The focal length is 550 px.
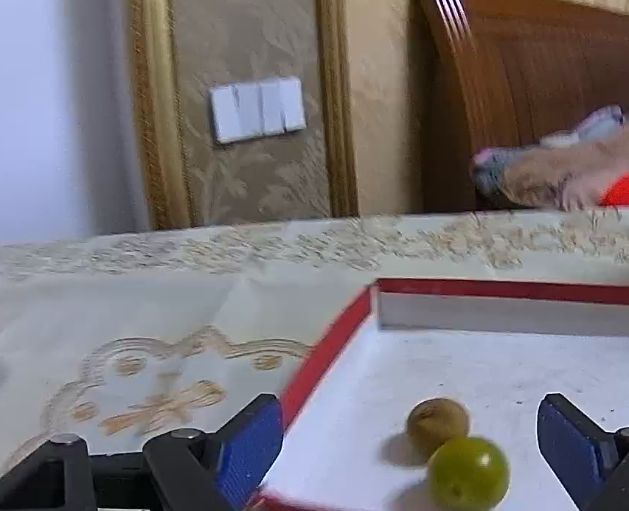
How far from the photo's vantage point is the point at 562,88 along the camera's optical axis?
53.93 inches

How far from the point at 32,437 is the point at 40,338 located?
0.454ft

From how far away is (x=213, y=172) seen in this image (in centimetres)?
92.4

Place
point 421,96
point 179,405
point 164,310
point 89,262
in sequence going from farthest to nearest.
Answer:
point 421,96 → point 89,262 → point 164,310 → point 179,405

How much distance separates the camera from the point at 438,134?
1199 millimetres

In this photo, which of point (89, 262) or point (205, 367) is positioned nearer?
point (205, 367)

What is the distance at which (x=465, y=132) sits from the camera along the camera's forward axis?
1.13 m

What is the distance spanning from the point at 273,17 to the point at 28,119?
456 mm

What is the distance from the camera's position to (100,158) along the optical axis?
0.89m

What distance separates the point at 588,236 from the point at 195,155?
0.63 m

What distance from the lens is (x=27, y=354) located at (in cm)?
38.9

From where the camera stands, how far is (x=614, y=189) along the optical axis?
0.92 meters

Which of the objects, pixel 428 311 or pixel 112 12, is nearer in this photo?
pixel 428 311

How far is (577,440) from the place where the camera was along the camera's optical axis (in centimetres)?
10.4

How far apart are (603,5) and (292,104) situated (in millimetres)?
1380

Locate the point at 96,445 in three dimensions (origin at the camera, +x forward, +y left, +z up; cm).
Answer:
(28.4, 12.7, -10.5)

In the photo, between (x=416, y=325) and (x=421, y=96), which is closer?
(x=416, y=325)

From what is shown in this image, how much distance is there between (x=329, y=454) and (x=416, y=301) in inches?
5.21

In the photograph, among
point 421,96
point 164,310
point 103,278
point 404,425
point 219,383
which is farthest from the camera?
point 421,96

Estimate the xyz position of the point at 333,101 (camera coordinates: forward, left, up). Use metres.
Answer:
(1.028, -0.031, 0.293)

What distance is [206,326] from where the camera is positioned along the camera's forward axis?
404 mm

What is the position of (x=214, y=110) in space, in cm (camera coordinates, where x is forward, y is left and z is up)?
(89.2, 17.1, 23.8)

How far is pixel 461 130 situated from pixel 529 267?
762 millimetres
